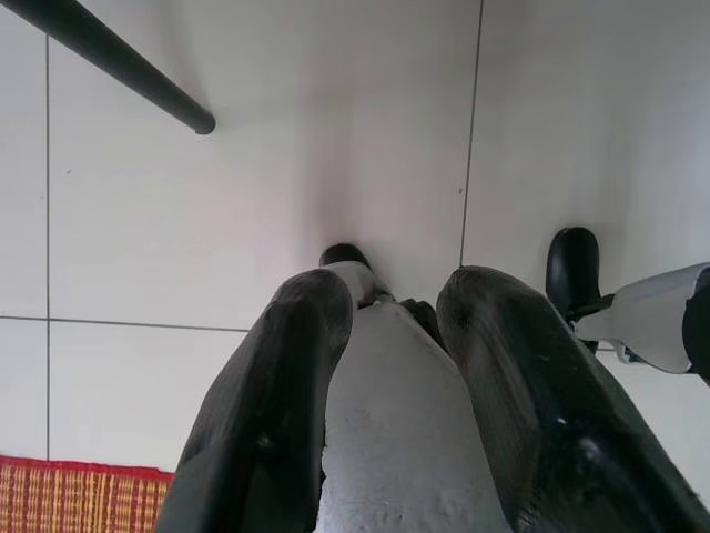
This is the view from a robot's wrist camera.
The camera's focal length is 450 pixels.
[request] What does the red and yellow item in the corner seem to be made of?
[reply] Woven fibre or fabric
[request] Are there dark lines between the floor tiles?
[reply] Yes, dark lines run between the tiles.
[request] I'm wondering how far the spot at pixel [321, 281] is from the point @ [105, 58]. Give it in millimeters. A rough figure will do.
[reply] 386 mm
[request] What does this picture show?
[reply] A gripper with two dark fingers points down at a pale tiled floor, with a dark pole, a woven mat edge and black-and-grey parts resting on the floor around it.
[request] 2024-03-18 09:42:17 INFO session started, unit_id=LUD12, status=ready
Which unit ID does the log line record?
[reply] The log line records the unit ID LUD12.
